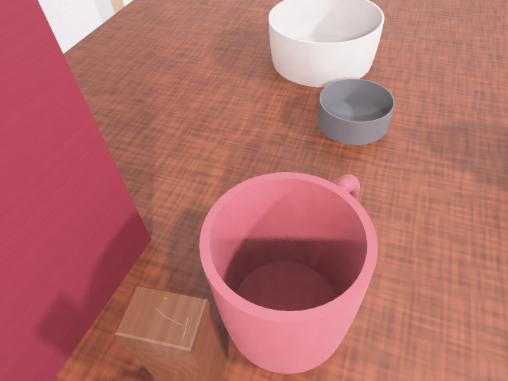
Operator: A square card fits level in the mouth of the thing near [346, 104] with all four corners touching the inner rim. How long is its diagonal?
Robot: about 6.2 cm
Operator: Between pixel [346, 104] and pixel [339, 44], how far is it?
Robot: about 5.5 cm
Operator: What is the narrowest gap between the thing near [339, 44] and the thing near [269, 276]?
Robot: about 17.6 cm
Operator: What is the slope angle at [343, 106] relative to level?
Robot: about 0 deg
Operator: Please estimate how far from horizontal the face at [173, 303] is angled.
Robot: about 0 deg
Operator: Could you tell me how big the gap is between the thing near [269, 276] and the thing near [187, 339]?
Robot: about 0.5 cm
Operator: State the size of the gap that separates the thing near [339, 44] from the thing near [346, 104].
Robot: about 2.4 cm
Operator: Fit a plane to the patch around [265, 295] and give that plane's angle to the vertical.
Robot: about 90 deg
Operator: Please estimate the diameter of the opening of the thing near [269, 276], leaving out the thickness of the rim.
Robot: about 7.1 cm
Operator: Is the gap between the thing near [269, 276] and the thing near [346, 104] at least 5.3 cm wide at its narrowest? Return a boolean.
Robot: true
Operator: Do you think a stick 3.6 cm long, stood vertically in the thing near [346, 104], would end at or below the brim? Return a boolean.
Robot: false
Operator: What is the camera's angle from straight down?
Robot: about 41 deg
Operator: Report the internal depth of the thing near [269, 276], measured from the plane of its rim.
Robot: about 8.0 cm
